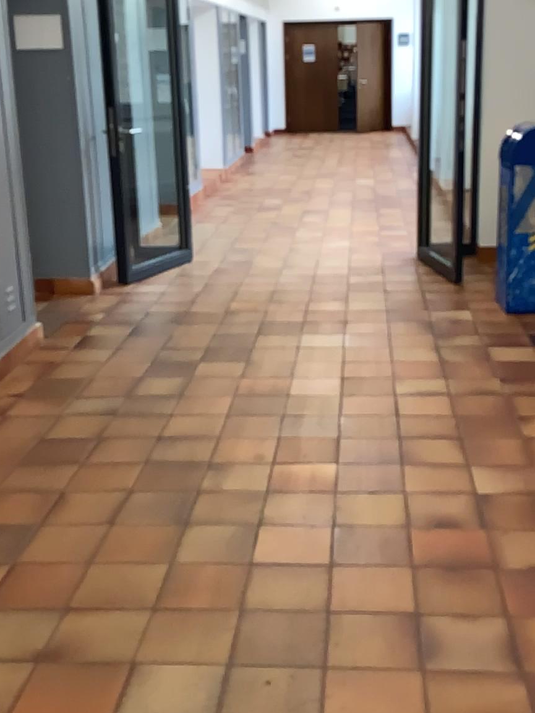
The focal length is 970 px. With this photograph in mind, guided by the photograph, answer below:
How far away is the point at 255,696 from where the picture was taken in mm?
2423

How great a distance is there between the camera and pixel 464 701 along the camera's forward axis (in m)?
2.38

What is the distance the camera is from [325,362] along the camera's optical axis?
491 centimetres

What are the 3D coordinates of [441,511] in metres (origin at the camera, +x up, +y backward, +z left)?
(-0.53, -3.34, -0.59)

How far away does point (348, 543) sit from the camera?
3.15 meters

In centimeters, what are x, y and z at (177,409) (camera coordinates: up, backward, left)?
(-23, -435, 40)

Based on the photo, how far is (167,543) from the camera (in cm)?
319

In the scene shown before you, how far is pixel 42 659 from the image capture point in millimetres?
2605

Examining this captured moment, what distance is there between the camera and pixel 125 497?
11.6 ft

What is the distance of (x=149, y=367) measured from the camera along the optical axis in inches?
193

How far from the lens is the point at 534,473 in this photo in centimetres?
360

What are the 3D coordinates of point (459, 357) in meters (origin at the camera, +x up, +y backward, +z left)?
(-0.01, -4.93, -0.98)
